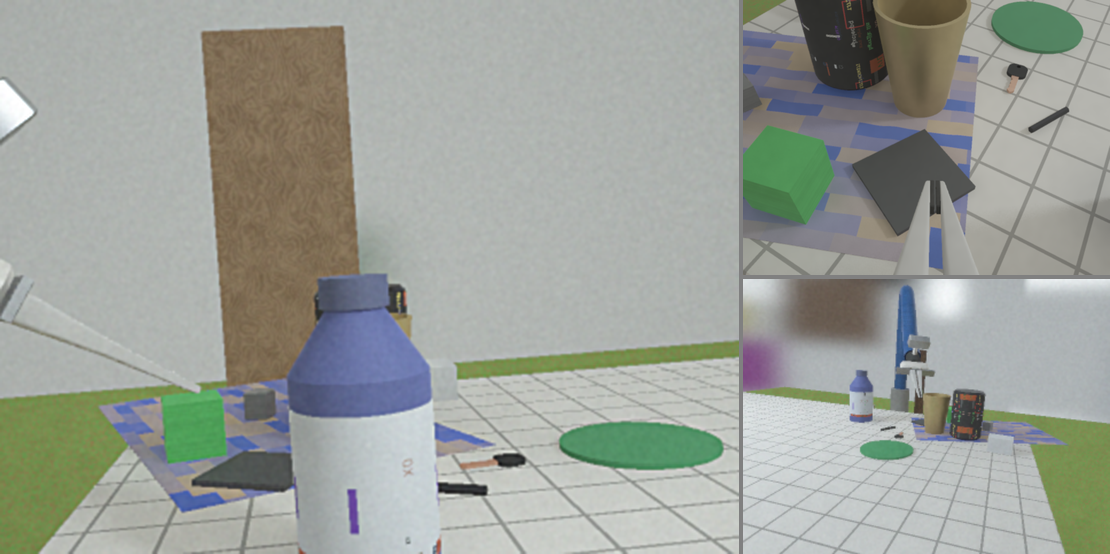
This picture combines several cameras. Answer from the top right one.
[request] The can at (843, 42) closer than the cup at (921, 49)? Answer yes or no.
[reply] No.
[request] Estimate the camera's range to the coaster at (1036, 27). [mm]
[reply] 378 mm.
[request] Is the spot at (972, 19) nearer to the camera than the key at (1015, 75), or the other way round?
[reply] The key at (1015, 75).
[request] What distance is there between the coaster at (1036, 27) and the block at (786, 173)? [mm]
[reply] 310 mm.
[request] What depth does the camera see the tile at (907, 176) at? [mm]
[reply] 244 mm.
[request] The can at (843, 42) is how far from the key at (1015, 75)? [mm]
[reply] 163 mm.
